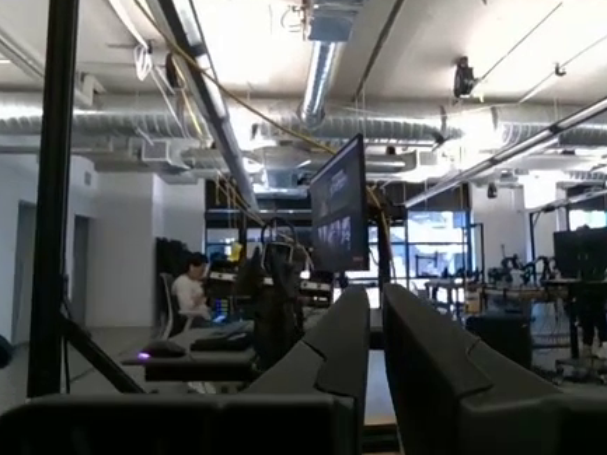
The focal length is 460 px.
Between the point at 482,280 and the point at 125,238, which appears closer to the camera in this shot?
the point at 482,280

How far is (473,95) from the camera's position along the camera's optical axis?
4228 mm

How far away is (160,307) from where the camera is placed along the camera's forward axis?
213.16 inches

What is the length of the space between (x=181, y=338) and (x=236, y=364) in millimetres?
356

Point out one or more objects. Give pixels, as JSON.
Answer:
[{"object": "person", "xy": [188, 297]}]

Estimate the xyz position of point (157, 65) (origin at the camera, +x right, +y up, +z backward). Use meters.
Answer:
(-1.142, 1.285, -3.651)

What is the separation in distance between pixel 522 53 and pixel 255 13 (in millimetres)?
2142

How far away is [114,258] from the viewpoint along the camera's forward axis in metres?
5.549

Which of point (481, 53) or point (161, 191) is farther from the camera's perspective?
point (161, 191)

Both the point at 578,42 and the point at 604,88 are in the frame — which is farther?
the point at 604,88

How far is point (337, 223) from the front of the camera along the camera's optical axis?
53.33 inches

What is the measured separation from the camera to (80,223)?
5563 millimetres

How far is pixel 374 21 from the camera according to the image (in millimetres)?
3197

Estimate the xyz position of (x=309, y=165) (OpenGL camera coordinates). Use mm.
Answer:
(77, 713, -5262)

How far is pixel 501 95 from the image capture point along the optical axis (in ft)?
13.782

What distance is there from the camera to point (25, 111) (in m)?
3.924

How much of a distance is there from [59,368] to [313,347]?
76.9 centimetres

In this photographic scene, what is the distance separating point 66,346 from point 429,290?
177.85 inches
